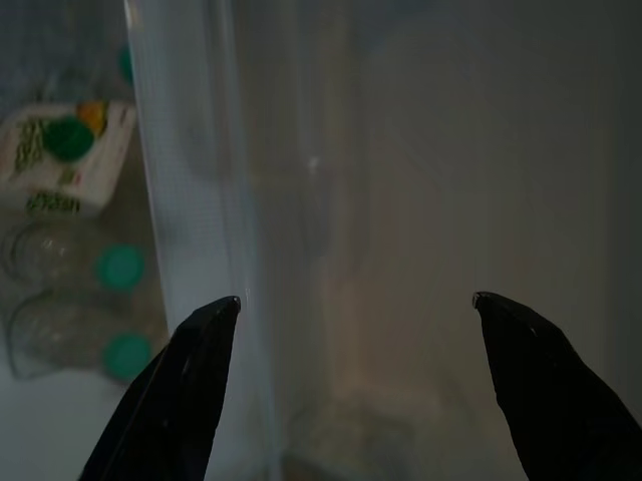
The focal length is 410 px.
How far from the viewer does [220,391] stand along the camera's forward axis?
0.306ft

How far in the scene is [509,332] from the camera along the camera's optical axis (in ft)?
0.304

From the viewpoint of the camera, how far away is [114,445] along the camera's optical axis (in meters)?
0.062

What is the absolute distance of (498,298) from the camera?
0.102 metres

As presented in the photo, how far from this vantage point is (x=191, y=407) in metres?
0.074

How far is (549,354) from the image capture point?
3.08 inches

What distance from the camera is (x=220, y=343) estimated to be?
9.4 centimetres

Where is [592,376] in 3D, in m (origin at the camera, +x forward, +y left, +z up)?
(0.074, -0.050, -0.026)

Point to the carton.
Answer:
(60,151)

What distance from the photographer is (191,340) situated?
81mm
